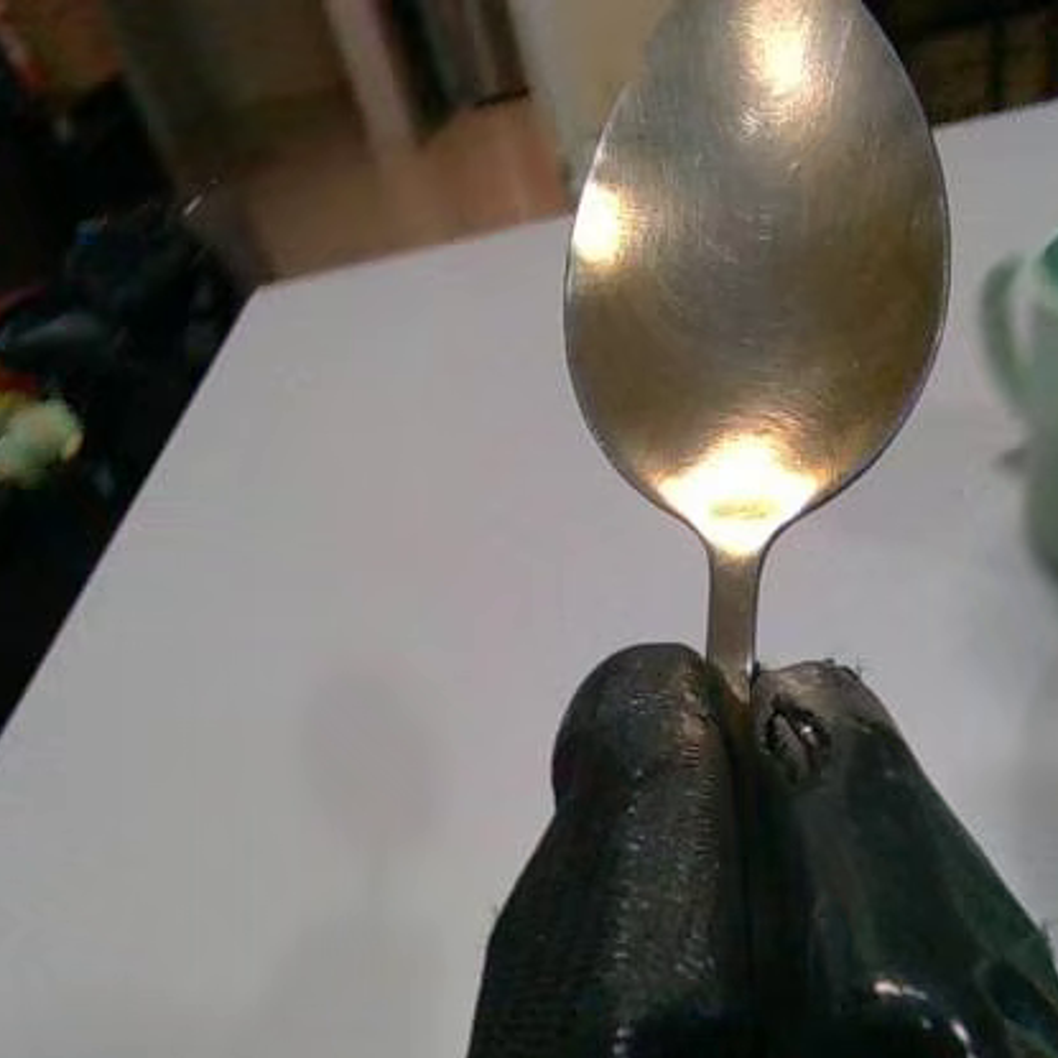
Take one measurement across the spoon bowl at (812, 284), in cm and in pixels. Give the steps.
True size ≈ 4.4 cm
Endpoints: (567, 284), (947, 284)
Apparent size = 947 − 567 = 380 px
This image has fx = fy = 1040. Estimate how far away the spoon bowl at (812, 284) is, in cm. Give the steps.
Distance = focal length × true size ÷ apparent size = 1040 × 4.4 ÷ 380 = 12.0 cm
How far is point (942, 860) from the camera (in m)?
0.07
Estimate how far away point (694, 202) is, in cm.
12.0
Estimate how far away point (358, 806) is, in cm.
27.1
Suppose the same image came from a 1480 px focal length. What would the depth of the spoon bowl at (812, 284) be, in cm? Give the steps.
Distance = focal length × true size ÷ apparent size = 1480 × 4.4 ÷ 380 = 17.1 cm
